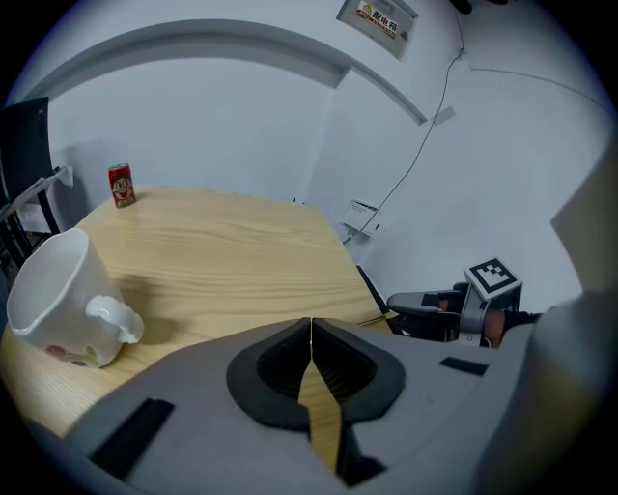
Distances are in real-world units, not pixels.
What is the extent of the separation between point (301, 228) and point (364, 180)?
2.754 ft

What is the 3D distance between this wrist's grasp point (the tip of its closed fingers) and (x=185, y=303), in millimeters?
140

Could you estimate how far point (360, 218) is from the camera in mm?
1058

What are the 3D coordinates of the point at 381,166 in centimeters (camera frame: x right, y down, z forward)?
(50.7, -55.5, 89.0)

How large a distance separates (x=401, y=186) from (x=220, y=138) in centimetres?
126.9

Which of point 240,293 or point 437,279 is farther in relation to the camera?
point 437,279

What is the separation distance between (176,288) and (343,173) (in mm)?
968

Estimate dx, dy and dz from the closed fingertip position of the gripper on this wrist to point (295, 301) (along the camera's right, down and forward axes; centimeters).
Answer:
(-2.5, 1.5, 6.4)

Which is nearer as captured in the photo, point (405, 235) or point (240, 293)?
point (240, 293)

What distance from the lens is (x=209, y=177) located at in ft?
2.377

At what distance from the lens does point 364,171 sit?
886mm

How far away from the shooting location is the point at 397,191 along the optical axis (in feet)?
3.357

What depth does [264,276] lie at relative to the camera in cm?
18.7

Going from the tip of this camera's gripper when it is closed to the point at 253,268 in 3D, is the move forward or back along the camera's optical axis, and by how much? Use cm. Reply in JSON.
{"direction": "forward", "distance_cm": 8.1}

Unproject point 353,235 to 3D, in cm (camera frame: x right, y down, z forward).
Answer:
(36.6, -8.5, 117.4)

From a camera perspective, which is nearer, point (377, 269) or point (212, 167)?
point (212, 167)

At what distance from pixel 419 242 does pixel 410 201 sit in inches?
12.07

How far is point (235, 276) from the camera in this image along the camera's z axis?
170mm

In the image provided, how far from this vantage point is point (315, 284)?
0.669ft

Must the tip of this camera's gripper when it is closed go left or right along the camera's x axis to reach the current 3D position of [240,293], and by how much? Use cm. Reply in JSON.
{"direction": "left", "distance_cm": 8.8}

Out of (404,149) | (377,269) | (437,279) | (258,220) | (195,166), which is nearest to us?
(258,220)

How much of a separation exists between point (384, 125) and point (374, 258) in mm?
1061

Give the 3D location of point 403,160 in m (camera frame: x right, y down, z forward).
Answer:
(0.698, -0.641, 0.888)

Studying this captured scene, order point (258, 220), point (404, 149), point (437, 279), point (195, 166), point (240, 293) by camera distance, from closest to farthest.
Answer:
1. point (240, 293)
2. point (258, 220)
3. point (195, 166)
4. point (437, 279)
5. point (404, 149)

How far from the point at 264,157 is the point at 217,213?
2.215ft

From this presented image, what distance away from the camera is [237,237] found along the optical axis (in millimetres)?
228

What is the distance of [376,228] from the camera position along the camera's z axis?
1.065 m
